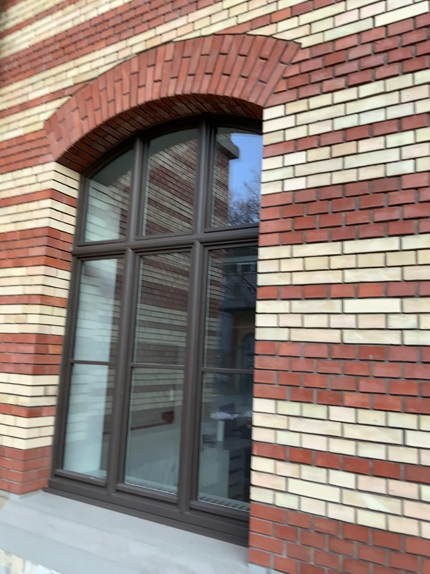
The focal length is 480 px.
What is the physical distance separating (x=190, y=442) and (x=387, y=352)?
134 cm

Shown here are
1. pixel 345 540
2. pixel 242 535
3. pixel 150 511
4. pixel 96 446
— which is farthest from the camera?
pixel 96 446

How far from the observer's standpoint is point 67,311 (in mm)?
3527

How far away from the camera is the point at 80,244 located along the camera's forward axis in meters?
3.64

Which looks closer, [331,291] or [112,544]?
[331,291]

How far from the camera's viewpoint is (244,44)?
276 centimetres

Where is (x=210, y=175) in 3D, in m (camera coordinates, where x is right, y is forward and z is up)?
(-0.02, 3.08, 0.68)

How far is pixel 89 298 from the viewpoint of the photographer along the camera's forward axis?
390 centimetres

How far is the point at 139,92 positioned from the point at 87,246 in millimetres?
1174

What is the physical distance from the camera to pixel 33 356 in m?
3.33

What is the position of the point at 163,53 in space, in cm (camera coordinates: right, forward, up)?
(-33, 309, 147)

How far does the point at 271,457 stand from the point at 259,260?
980 mm

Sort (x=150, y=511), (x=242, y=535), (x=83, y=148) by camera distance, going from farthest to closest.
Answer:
(x=83, y=148)
(x=150, y=511)
(x=242, y=535)

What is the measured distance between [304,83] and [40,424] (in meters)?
2.76

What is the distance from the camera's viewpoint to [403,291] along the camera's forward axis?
210 cm

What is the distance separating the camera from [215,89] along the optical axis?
283 cm

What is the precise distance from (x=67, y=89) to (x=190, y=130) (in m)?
0.99

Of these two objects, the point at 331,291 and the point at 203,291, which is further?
the point at 203,291

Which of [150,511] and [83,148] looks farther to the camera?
[83,148]

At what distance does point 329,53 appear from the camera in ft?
8.12

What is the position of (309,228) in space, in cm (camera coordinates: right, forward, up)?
(47, 238, 26)

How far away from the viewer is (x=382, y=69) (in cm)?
231

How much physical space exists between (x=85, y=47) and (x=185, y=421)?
2746 millimetres
